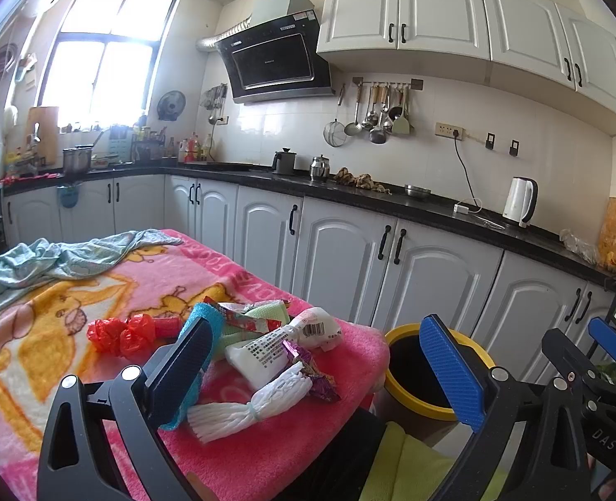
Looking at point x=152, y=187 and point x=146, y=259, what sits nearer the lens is point x=146, y=259.
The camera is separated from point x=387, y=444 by 237 millimetres.
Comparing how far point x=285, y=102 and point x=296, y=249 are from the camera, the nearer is point x=296, y=249.
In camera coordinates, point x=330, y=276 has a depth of 1036 millimetres.
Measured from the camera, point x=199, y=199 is 1427 millimetres away.
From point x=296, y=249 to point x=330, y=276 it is 192 millimetres.
